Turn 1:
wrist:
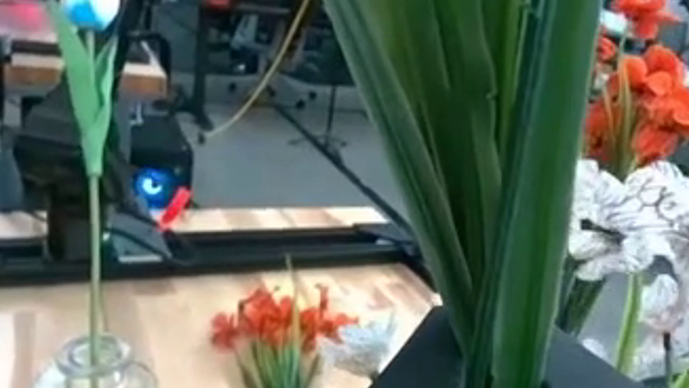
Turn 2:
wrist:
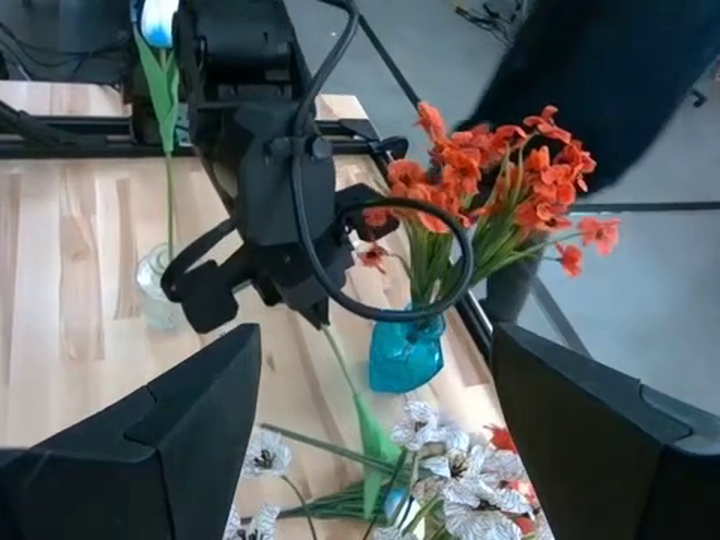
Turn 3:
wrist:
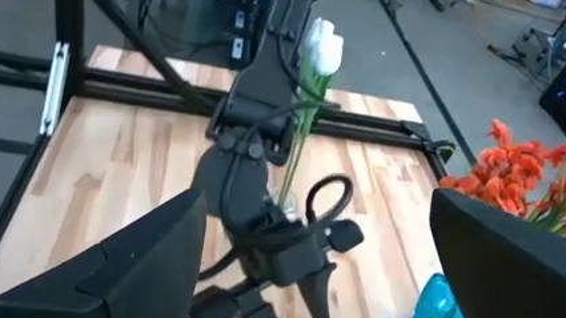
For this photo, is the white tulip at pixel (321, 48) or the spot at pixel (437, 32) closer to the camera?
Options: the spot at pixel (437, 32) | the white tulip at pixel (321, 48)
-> the white tulip at pixel (321, 48)
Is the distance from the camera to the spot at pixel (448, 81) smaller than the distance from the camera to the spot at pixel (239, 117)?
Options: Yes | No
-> No
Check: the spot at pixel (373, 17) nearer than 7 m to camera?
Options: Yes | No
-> Yes
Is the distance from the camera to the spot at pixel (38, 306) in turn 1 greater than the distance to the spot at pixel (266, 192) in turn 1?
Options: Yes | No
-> No
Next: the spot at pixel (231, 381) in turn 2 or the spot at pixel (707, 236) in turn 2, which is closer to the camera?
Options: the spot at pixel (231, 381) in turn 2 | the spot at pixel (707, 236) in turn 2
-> the spot at pixel (231, 381) in turn 2
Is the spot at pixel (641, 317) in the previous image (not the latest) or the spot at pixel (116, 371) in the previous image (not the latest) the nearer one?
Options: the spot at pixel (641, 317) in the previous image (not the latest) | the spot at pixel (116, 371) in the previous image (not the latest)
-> the spot at pixel (116, 371) in the previous image (not the latest)
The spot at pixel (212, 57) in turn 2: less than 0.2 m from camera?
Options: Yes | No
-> No
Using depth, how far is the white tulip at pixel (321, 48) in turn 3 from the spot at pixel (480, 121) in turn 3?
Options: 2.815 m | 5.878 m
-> 2.815 m
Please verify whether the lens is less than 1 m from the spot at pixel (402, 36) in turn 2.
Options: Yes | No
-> No
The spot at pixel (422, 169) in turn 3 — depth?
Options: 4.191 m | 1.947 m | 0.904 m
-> 0.904 m
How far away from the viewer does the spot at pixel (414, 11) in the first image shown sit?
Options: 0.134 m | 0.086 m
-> 0.086 m
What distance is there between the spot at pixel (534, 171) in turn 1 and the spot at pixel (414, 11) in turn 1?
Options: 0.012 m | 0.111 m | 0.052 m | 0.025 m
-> 0.025 m
